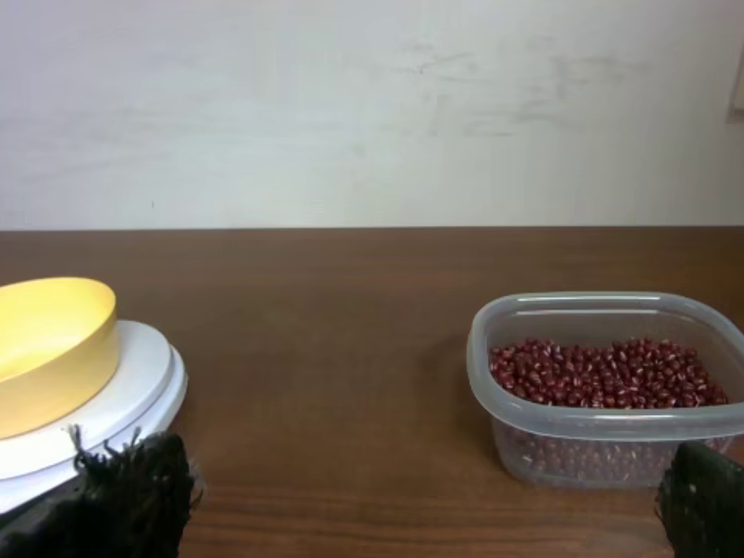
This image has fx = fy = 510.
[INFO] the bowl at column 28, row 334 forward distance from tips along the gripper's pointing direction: 223 millimetres
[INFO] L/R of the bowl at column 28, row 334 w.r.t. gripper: left
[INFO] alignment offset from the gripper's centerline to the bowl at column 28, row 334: 280 millimetres to the left and 107 millimetres down
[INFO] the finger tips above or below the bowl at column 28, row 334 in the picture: below
